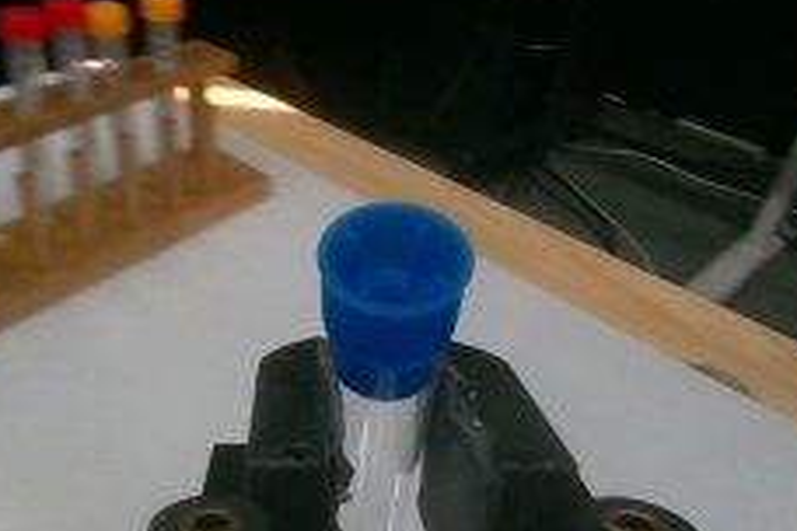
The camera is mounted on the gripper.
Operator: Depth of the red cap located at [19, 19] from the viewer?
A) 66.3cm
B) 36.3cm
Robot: B) 36.3cm
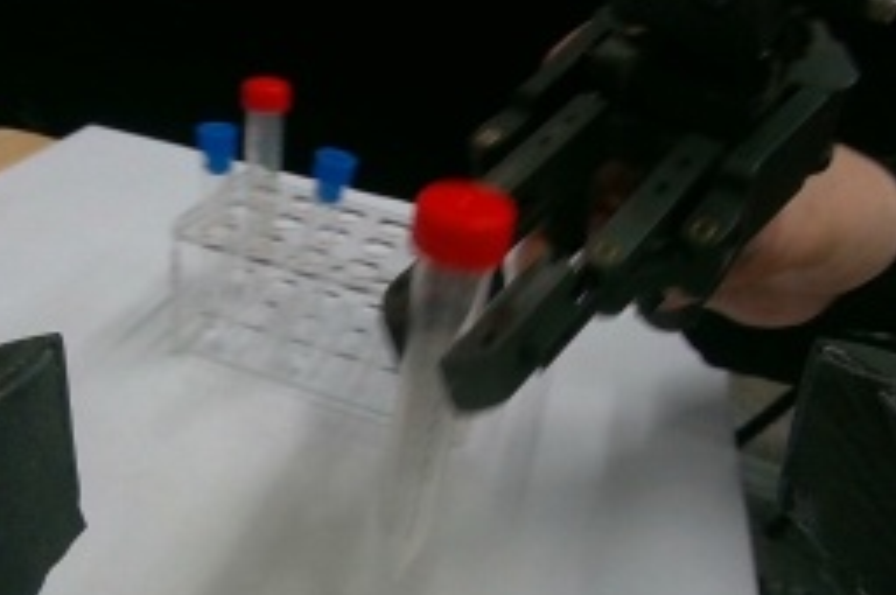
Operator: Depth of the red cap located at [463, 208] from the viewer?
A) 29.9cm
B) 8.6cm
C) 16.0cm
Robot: C) 16.0cm
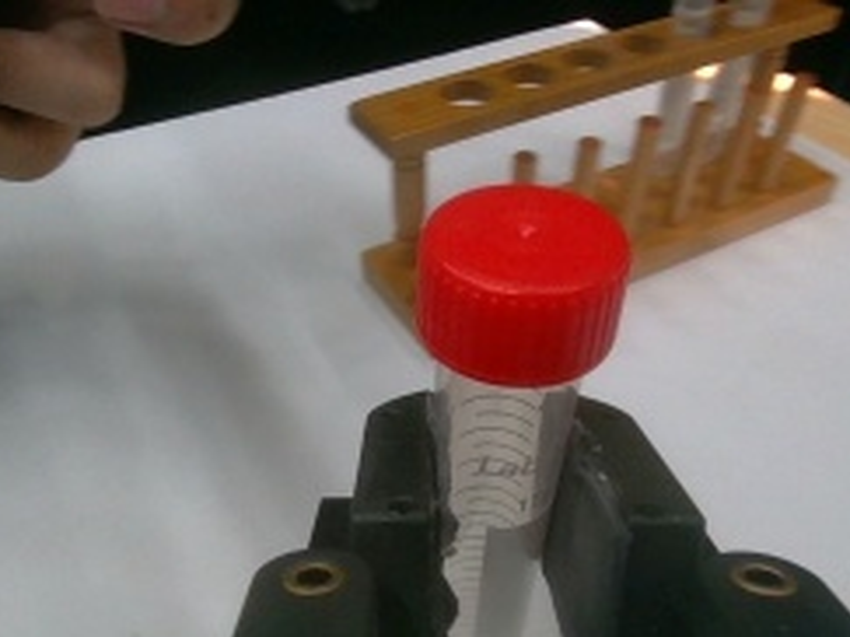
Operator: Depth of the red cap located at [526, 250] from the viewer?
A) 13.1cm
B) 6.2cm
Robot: B) 6.2cm
